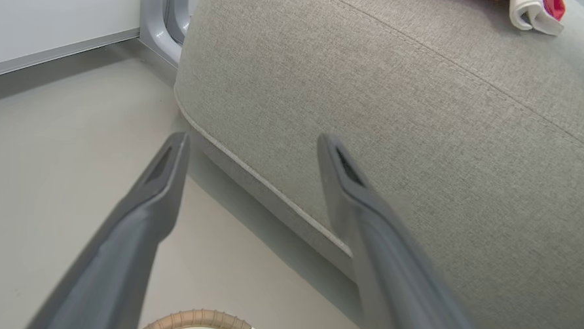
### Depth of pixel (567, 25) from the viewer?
I'd say 13.5 inches.

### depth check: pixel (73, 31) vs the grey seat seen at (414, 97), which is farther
Looks like pixel (73, 31).

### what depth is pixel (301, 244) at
Looks like 19.0 inches.

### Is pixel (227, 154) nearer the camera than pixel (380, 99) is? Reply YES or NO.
NO.

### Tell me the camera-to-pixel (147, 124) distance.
20.1 inches or so.

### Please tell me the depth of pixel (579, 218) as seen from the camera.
Somewhere near 10.1 inches.

